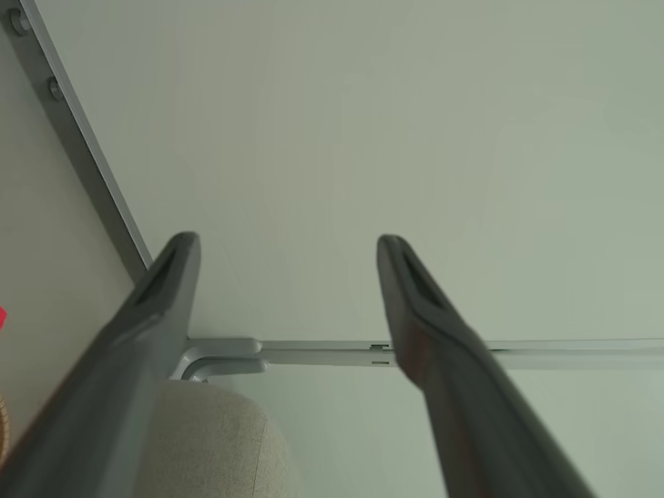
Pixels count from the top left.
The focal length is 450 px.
How far does the camera sit from the point at x=334, y=171? Measure in meters. Number only.
0.661
Work out how much farther the point at x=555, y=175 lies from the camera than the point at x=456, y=465 does. Measure in meters. Number only.
0.563
Depth check: is the point at x=466, y=431 in front of the point at x=434, y=2 from the camera's point of view? Return a boolean.
true
Report the depth value at the point at x=240, y=343. Measure in meters. Number only.
0.939
How far from the point at x=434, y=2 is the point at x=293, y=310? Measure in meters. Number only.
0.578
is the camera less than 0.58 m away from the point at x=293, y=310
Return a boolean.
false
